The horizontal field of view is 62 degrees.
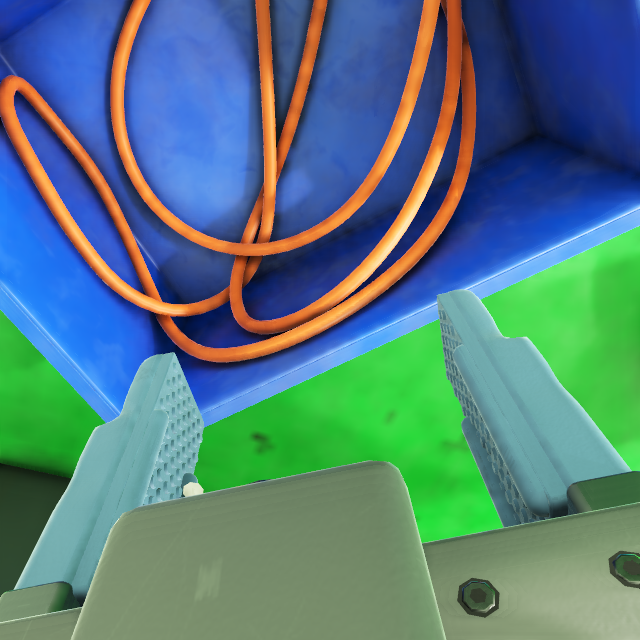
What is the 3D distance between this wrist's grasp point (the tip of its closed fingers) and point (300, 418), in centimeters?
55.0

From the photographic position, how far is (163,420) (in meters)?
0.128

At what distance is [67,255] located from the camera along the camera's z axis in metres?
0.437

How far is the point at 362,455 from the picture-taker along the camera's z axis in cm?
73.0

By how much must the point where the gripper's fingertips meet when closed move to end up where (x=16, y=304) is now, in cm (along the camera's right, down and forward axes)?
(-20.5, -2.3, 20.4)

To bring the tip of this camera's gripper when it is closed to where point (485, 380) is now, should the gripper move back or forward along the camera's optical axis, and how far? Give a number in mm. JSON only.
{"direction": "back", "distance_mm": 46}

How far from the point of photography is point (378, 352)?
65.2 cm

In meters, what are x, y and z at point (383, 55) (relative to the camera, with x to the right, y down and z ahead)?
(0.059, -0.246, 0.492)

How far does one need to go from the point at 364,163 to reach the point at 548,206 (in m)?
0.200

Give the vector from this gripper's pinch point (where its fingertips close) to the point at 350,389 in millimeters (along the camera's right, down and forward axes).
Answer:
(41, 76, 519)

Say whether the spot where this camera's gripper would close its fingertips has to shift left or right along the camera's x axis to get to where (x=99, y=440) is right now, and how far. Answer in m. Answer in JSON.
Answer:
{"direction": "left", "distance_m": 0.049}

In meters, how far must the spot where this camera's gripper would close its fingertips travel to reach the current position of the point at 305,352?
0.246

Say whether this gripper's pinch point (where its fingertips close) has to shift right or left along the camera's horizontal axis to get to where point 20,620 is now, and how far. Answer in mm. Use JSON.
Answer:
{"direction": "left", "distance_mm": 40}

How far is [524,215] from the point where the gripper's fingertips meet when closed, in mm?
312

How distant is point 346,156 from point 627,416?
0.523 metres

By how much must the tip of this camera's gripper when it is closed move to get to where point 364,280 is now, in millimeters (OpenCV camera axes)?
(37, -44, 257)

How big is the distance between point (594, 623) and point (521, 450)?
0.125 ft

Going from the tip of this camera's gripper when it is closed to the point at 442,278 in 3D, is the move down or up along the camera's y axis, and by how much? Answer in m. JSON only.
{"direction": "up", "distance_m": 0.043}

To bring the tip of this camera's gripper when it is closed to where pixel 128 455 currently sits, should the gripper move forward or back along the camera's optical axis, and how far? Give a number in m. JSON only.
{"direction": "back", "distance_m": 0.042}

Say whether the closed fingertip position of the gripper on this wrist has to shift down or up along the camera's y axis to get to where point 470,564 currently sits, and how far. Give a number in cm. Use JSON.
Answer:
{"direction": "down", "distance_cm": 1.8}
